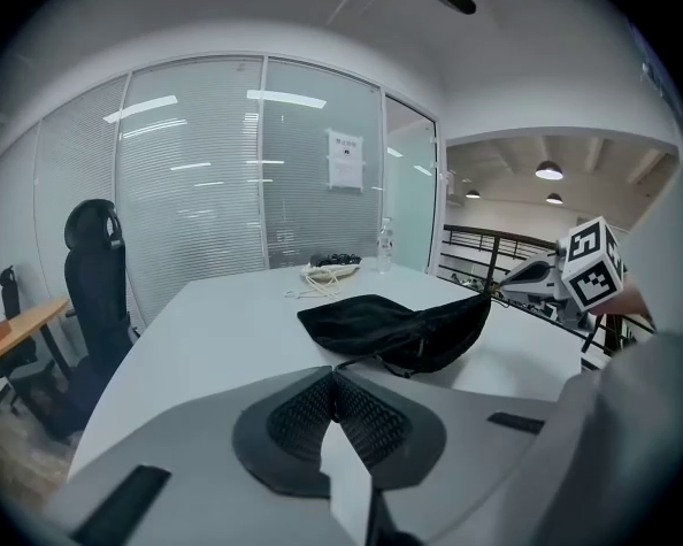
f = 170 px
Q: Check if point (233, 312) is closer to camera than point (399, 248). Reply YES or NO.
A: YES
Q: Tell me the distance from the viewpoint to point (332, 209). (in feet)
A: 4.6
Q: depth of point (306, 205)
(in feet)
A: 4.2
Q: Work out how far point (282, 216) is from the camera's viewpoint. (in feet)
A: 4.0
Q: How far does the camera sit from point (212, 377) in feet?
A: 0.7
Q: Point (212, 377) from point (233, 312), distance in feet?
A: 0.7
Q: Quick one: depth of point (304, 238) in feet?
A: 4.4
